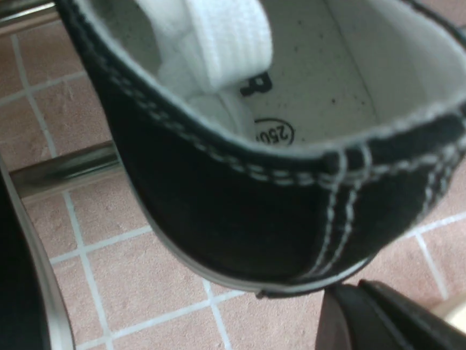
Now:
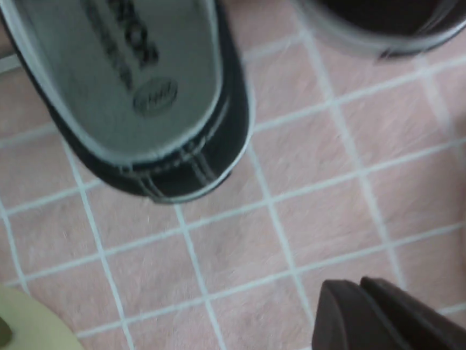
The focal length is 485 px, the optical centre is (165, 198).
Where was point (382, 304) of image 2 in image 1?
on the gripper
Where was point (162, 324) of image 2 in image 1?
out of view
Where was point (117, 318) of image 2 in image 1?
out of view
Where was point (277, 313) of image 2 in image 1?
out of view
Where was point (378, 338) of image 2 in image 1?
on the gripper
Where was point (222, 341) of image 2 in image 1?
out of view
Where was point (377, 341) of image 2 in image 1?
on the gripper
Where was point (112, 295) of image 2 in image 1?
out of view
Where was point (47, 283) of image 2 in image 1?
out of view
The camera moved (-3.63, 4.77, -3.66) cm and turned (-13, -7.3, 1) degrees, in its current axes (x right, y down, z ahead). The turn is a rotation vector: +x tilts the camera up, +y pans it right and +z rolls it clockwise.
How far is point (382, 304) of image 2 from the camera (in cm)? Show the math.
Same point in image 1: it moves with the camera, so can't triangulate
Depth ~ 10.3 cm
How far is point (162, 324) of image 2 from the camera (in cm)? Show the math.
Same point in image 1: out of view, so can't triangulate
Depth ~ 26.0 cm
